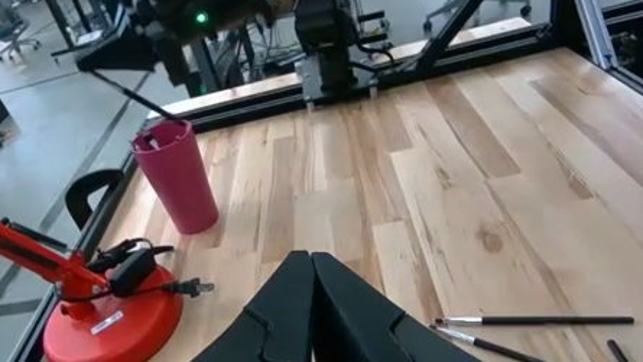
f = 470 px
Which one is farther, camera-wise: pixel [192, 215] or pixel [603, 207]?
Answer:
Pixel [192, 215]
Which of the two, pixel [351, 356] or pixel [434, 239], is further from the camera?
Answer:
Pixel [434, 239]
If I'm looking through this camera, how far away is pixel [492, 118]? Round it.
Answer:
67 centimeters
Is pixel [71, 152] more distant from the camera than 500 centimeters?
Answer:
No
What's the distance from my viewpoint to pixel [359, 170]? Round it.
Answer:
63 centimeters
